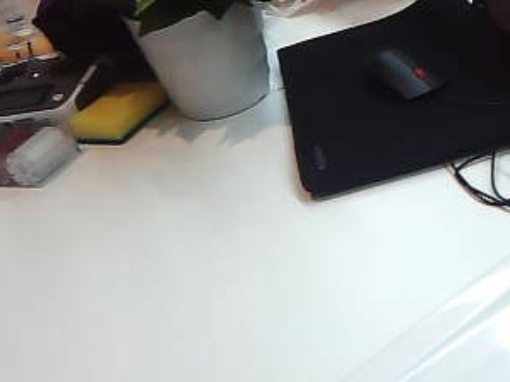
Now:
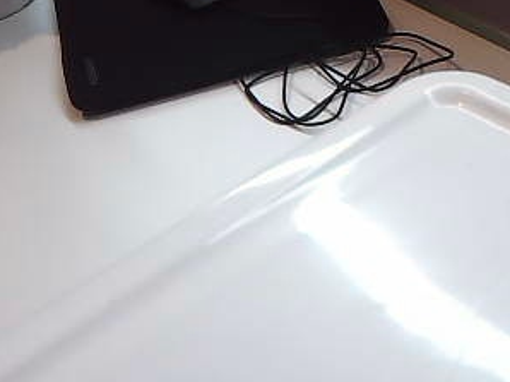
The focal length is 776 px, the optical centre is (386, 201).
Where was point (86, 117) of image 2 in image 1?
[315, 198]
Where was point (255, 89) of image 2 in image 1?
[465, 172]
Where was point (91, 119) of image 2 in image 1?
[319, 200]
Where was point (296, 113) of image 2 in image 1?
[505, 195]
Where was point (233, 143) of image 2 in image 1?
[446, 223]
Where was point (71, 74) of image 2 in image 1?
[302, 160]
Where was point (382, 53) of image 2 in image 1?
out of view
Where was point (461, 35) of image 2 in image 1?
out of view
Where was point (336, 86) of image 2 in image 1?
out of view
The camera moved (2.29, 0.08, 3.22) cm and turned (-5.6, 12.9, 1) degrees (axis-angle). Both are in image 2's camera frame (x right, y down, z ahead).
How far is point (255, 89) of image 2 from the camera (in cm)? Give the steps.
Same point in image 1: (465, 172)
Lens distortion: small
Without the rotation = (465, 172) rotated by (5.6, -12.9, -1) degrees = (288, 95)
Disparity in x = 288 − 255 = 33 px
Pixels from centre = 288 − 386 = -98 px
Depth = (focal length × move right − pixels from centre × move ahead) ÷ disparity = (776 × 2.29 − (-98) × 3.22) ÷ 33 = (1777.04 − (-315.56)) ÷ 33 = 2092.6 ÷ 33 = 63.4 cm
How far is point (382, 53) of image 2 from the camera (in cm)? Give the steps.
Same point in image 1: out of view, so can't triangulate
Estimated depth ≈ 66.9 cm
